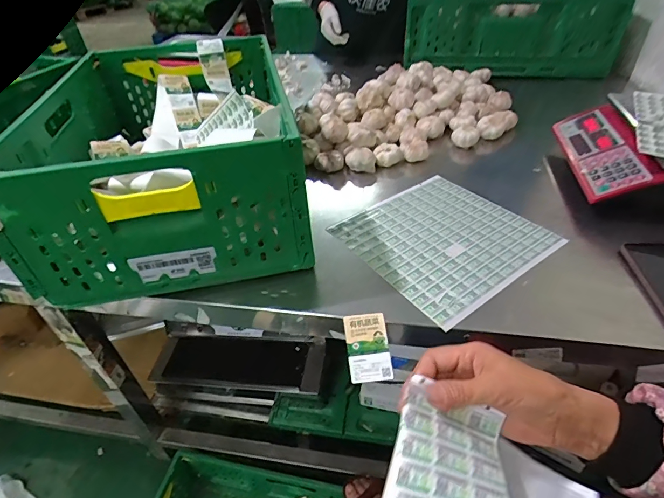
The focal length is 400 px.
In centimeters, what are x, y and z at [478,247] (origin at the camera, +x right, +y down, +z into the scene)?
(23.4, -0.2, 63.3)

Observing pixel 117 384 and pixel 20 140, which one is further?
pixel 117 384

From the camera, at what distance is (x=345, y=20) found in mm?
1569

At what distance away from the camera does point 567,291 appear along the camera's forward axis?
0.568 metres

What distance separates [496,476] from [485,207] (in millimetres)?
503

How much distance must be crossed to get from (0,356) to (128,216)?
3.772ft

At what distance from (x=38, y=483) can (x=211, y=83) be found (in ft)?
3.850

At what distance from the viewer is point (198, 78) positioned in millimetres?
918

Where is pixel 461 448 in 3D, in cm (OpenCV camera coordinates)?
(10.0, 15.5, 30.8)

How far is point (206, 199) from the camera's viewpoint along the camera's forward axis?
1.680 ft

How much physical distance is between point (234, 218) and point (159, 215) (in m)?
0.094

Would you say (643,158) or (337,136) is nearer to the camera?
(643,158)

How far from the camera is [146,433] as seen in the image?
1.023 metres

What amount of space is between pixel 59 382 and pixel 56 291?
0.978 metres

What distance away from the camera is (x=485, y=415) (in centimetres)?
32.8

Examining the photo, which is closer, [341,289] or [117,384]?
[341,289]

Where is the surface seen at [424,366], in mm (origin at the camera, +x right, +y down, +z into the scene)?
(81, 102, 345)

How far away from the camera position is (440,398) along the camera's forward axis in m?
0.315

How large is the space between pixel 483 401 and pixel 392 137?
0.720m

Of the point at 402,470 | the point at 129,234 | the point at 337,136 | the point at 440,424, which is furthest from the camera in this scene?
the point at 337,136

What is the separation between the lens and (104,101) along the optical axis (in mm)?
908

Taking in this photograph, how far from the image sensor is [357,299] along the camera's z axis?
582 millimetres

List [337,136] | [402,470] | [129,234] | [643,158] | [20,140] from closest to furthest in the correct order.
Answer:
1. [402,470]
2. [129,234]
3. [20,140]
4. [643,158]
5. [337,136]
